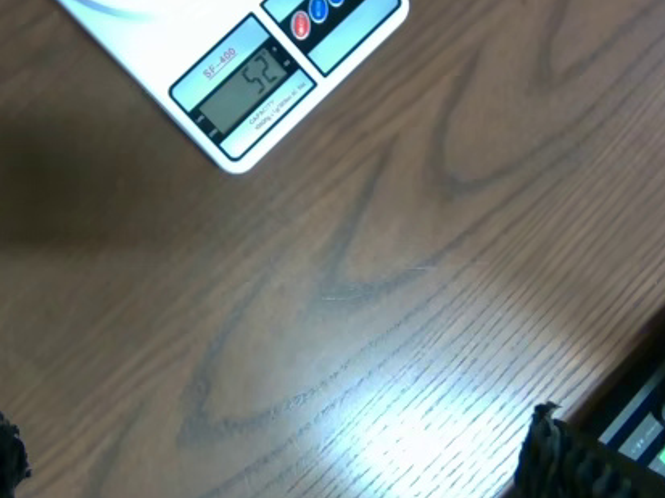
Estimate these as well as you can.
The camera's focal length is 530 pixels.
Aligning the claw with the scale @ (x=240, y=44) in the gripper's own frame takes 19 mm left and 54 mm up.
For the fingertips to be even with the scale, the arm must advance 250 mm.
